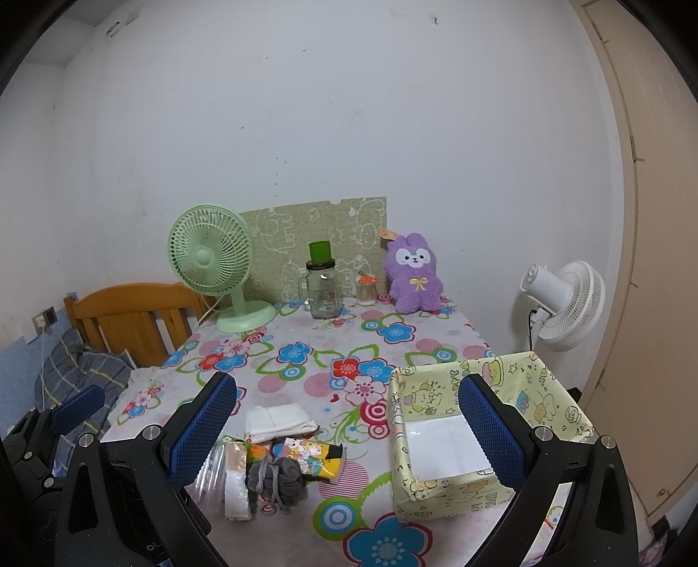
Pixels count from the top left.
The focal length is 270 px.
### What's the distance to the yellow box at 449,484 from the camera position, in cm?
15.5 cm

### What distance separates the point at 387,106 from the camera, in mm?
595 mm

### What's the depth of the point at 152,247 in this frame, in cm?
73.3 cm

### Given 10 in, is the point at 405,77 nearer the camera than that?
no

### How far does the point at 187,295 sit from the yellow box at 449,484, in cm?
85.7 cm

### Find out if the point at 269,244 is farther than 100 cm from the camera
no

